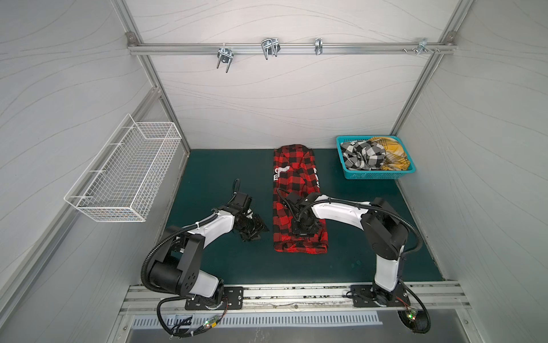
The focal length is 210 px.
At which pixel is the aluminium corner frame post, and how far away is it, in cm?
(145, 60), 85.7 cm
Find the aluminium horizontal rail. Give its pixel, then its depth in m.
(130, 50), 0.800 m
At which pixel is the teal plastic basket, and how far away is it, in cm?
(340, 139), 117.1 cm
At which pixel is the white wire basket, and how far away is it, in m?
(127, 181), 0.700 m
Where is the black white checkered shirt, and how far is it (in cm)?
(361, 154), 111.5 cm
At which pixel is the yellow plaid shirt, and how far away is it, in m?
(396, 158), 1.052 m
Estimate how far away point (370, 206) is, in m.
0.534
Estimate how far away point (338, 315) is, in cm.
72.1
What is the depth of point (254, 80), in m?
0.947
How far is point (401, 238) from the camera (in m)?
0.507
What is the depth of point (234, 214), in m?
0.654
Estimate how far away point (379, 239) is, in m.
0.486
